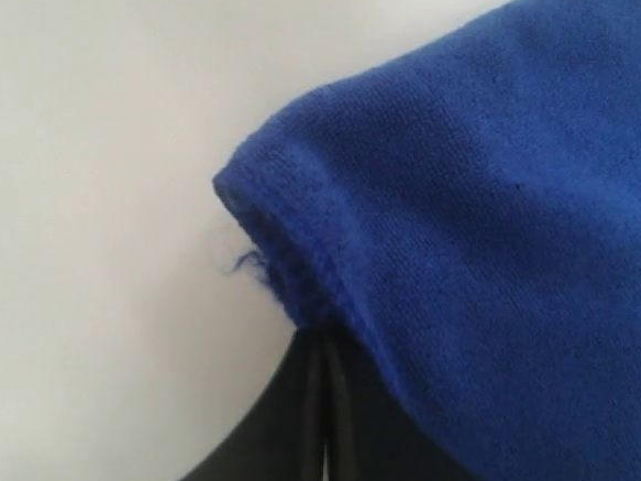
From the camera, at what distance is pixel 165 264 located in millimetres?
139

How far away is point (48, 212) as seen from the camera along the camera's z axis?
13.7cm

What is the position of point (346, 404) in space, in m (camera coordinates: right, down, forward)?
(0.004, 0.026, 0.086)

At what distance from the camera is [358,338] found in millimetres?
116

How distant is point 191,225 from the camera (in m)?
0.14

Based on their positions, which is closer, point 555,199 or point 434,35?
point 555,199

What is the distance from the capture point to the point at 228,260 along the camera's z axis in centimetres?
14.2

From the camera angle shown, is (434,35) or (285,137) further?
(434,35)

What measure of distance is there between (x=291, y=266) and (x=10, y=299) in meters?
0.07

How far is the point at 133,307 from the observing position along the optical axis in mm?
136

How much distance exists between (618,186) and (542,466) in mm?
72

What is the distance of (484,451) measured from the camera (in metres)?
0.13

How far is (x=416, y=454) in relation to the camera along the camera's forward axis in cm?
7.2

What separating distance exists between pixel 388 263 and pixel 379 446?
0.06 metres

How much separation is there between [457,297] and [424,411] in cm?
2.7

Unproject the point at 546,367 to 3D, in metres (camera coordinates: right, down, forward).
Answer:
(0.053, 0.030, 0.130)

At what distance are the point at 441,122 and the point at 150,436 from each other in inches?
4.01

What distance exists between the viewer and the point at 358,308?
12.1cm

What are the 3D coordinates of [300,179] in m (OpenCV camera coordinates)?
(-0.004, -0.013, 0.119)

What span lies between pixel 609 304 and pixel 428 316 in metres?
0.05
